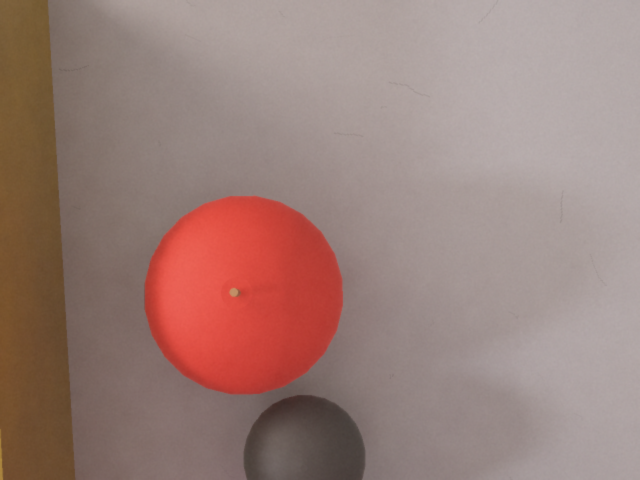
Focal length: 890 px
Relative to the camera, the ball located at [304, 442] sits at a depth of 29.1 centimeters.
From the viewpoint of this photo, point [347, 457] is 29.5 centimeters away.
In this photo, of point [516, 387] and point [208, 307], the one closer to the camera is point [208, 307].
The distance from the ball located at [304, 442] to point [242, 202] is 8.2 centimeters.
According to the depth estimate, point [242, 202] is 29.2 centimeters from the camera.
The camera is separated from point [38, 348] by 29.9 centimeters.
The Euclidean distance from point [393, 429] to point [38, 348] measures 13.2 centimeters.
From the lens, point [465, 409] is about 33.3 centimeters away.
